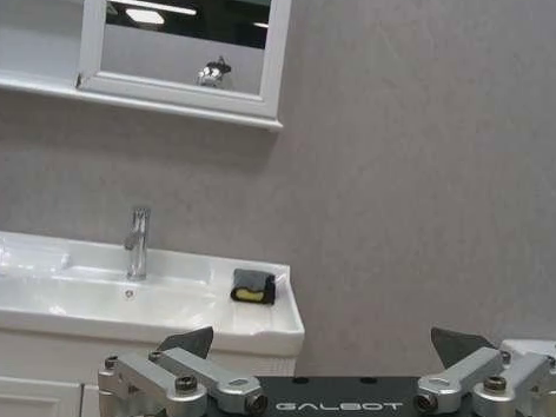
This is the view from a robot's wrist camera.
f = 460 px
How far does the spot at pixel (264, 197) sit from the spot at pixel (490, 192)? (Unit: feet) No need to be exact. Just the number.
2

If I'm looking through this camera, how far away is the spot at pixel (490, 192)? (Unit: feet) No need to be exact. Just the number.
4

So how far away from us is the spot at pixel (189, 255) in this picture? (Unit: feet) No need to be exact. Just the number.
4

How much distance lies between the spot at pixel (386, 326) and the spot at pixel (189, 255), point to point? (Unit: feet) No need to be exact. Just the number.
2

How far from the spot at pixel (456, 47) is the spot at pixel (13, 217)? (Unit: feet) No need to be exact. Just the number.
4

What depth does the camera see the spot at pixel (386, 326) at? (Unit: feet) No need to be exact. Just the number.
4

